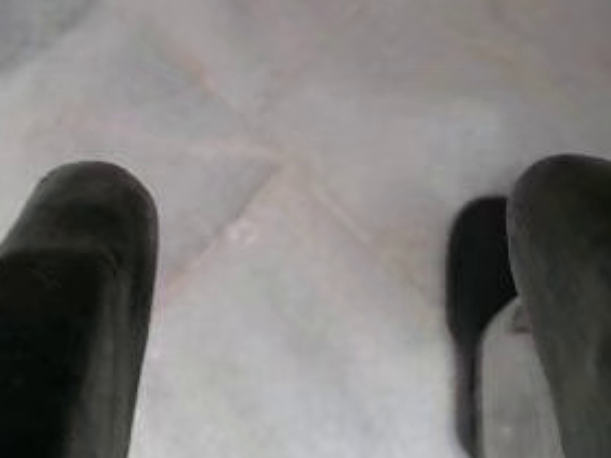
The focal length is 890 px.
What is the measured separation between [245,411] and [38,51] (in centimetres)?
30.5

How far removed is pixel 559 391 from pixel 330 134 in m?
0.546

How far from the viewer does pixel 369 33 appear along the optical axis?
635mm

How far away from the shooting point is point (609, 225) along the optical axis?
0.275 feet

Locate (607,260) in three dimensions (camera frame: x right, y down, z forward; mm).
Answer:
(27, 3, 79)

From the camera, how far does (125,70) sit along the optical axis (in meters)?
0.640

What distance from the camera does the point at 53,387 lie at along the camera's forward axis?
0.062 metres

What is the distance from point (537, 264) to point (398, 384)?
0.572m

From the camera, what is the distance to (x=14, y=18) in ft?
2.094

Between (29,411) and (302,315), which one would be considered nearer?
(29,411)

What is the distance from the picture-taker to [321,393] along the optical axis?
0.658m

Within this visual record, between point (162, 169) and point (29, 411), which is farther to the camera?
point (162, 169)

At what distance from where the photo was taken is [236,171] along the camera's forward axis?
645mm

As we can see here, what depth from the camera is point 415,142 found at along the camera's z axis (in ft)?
2.100

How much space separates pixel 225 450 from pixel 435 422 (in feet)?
0.505

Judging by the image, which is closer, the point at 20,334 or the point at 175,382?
the point at 20,334

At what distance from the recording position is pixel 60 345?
65 mm

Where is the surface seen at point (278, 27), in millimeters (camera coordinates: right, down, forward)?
(-20, -147, 637)

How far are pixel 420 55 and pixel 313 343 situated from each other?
0.222 m

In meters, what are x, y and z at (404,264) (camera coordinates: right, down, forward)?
(0.071, 0.025, 0.648)
